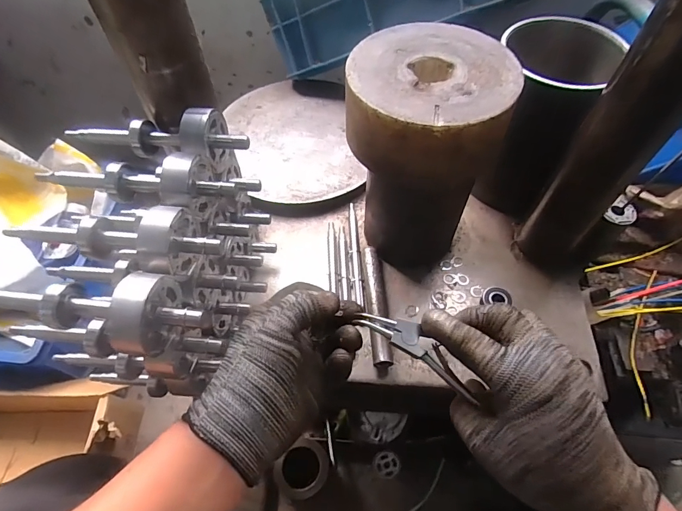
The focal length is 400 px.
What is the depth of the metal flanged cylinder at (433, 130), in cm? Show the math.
Endpoints: (430, 23), (430, 264)
Real span ≈ 25.9 cm
Apparent span = 264 − 23 = 241 px
Distance from the camera = focal length × real span ÷ apparent span = 400 × 25.9 ÷ 241 = 43.0 cm
